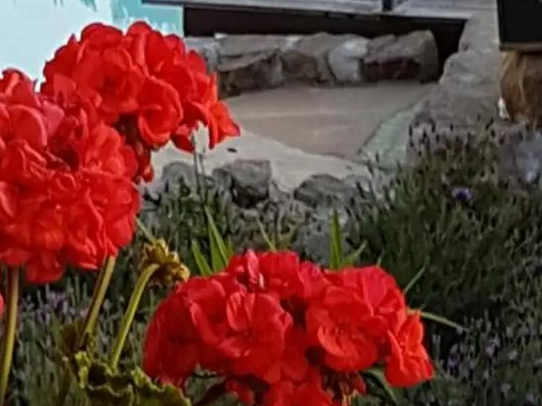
What depth does the camera see the red flower cluster at column 287, row 338 at? (Unit: m)
1.35
